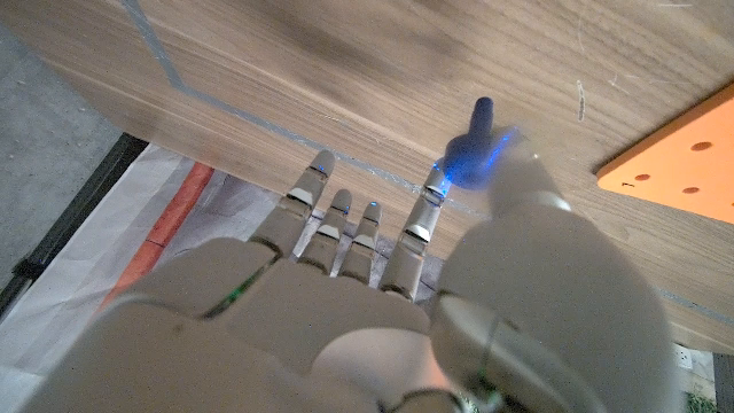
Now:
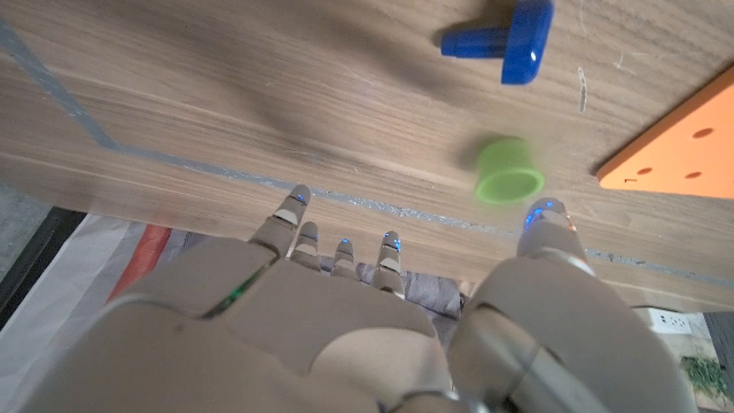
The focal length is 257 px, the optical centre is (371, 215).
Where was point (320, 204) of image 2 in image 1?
[344, 169]
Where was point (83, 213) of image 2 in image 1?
[146, 142]
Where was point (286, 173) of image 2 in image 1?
[317, 135]
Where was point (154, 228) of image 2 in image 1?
[200, 166]
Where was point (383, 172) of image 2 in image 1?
[401, 148]
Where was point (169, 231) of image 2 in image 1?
[212, 170]
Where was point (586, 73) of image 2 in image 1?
[584, 86]
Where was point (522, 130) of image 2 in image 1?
[526, 129]
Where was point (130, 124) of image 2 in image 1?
[199, 72]
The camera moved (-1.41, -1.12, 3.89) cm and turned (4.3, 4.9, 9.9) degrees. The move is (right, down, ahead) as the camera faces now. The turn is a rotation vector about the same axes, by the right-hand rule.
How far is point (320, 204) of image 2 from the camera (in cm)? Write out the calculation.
Match in image 1: (344, 169)
Lens distortion: small
With the camera's turn undone = (344, 169) rotated by (-4.3, -4.9, -9.9) degrees = (316, 195)
Shift in y = 195 - 204 = -9 px, too small to triangulate
Depth ~ 33.1 cm
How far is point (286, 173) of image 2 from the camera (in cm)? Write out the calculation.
Match in image 1: (317, 135)
Lens distortion: small
With the camera's turn undone = (317, 135) rotated by (-4.3, -4.9, -9.9) degrees = (283, 166)
Shift in y = 166 - 173 = -7 px, too small to triangulate
Depth ~ 27.8 cm
